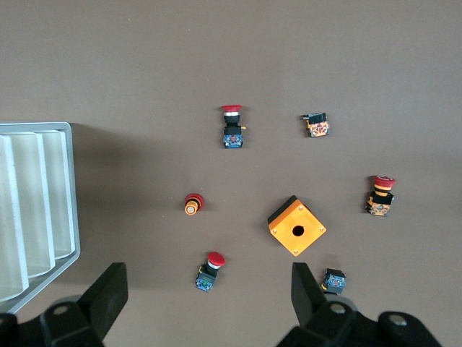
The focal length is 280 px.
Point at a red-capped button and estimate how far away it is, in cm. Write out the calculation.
Pixel: (217, 259)
Edge pixels: (209, 255), (224, 263)
Apparent size = √((224 - 209)² + (263 - 255)²) = 17 px
Real size ≈ 3.6 cm
Depth = focal length × real size / apparent size = 280 × 3.6 / 17 = 59.3 cm
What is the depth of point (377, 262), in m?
0.593
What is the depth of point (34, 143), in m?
0.460
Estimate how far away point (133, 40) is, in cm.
50.8
